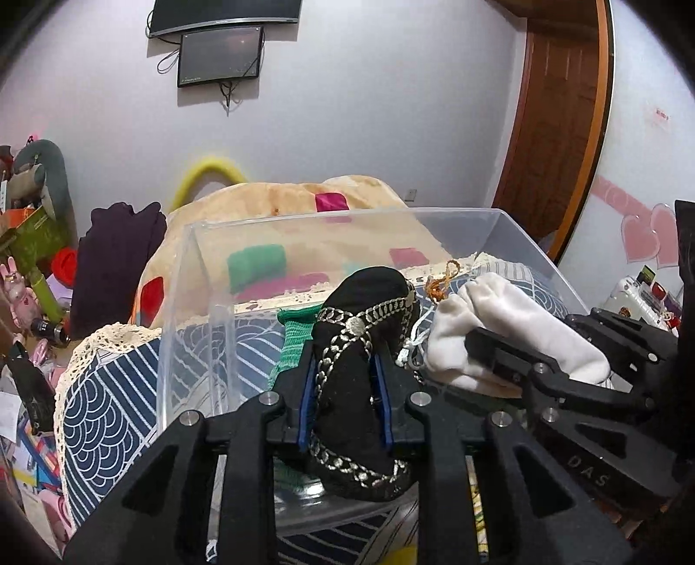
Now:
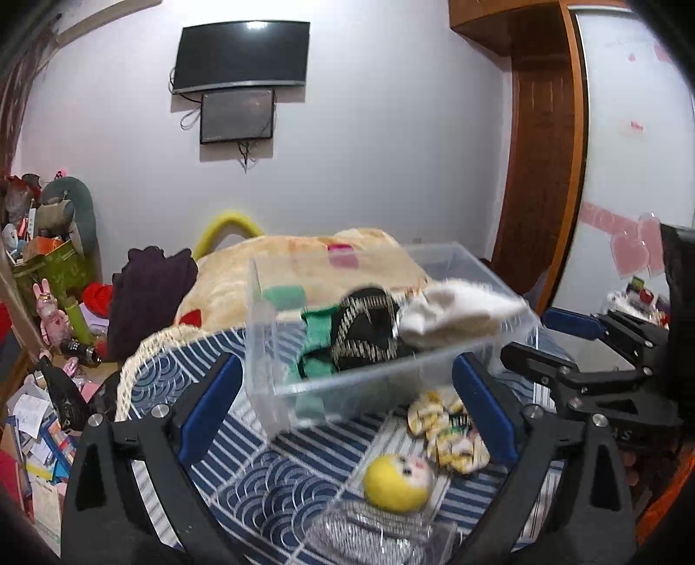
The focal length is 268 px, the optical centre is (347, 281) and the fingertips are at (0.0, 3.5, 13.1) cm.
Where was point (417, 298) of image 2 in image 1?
[457, 305]
